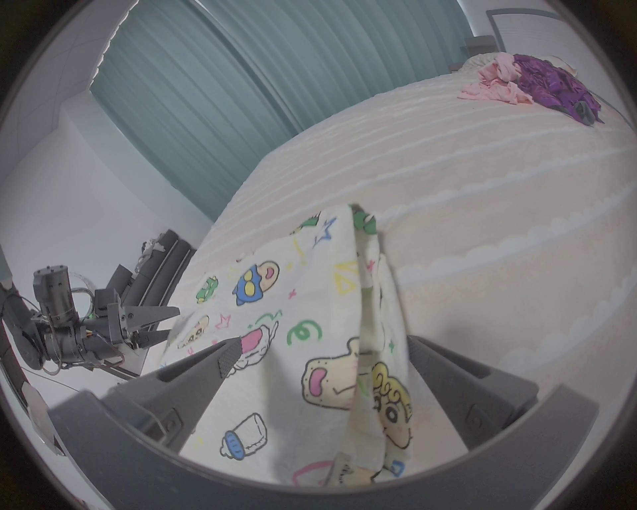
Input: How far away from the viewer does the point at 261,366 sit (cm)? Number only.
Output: 9
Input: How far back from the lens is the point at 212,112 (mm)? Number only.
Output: 1086
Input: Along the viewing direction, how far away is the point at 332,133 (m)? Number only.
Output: 0.52
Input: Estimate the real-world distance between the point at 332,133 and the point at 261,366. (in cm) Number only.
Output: 65
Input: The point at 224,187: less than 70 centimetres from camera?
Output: no
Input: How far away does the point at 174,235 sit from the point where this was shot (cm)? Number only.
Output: 157
